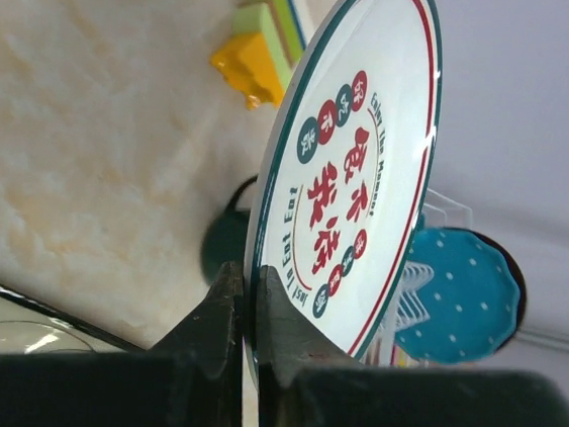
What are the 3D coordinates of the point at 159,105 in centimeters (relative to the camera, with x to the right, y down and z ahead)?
(-9.4, -8.0, 32.0)

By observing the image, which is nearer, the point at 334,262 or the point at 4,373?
the point at 4,373

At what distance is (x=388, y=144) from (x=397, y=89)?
0.032 metres

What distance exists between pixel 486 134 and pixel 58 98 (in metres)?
0.588

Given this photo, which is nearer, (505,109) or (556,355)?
(505,109)

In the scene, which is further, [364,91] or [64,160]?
[64,160]

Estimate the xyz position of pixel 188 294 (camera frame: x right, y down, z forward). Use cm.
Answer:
(-8.3, 7.0, 36.7)

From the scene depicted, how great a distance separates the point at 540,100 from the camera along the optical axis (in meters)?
0.582

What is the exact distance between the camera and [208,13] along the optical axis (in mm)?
351

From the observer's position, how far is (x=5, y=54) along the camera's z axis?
0.227 metres

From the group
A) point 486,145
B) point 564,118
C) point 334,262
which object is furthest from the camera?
point 486,145

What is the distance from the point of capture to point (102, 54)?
0.276m

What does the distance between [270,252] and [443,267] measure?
56.3 centimetres

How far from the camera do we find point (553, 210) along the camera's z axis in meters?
0.724

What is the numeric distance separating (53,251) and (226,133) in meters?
0.182

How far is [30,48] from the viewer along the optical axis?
238 millimetres

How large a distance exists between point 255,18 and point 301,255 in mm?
247

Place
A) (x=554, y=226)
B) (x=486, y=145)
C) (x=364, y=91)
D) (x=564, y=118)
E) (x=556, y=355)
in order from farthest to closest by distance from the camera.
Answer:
(x=556, y=355)
(x=554, y=226)
(x=486, y=145)
(x=564, y=118)
(x=364, y=91)

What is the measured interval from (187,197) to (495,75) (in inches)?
17.45

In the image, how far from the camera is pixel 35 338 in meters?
0.241

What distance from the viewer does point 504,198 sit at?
74.4cm

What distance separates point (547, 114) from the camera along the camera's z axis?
59.3cm

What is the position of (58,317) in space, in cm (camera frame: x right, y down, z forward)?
(-13.5, 6.2, 24.8)
